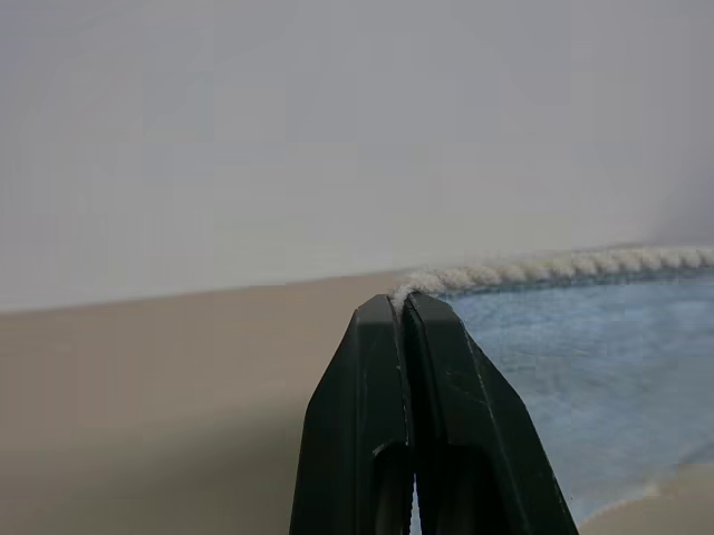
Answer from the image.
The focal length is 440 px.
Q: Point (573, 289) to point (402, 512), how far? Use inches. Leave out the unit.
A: 3
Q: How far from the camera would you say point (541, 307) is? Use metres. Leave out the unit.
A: 0.10
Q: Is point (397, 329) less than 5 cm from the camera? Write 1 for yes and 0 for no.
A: 0
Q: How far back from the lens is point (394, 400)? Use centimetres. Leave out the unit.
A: 6
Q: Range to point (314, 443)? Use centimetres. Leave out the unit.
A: 6
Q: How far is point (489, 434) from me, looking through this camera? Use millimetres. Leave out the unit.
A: 60
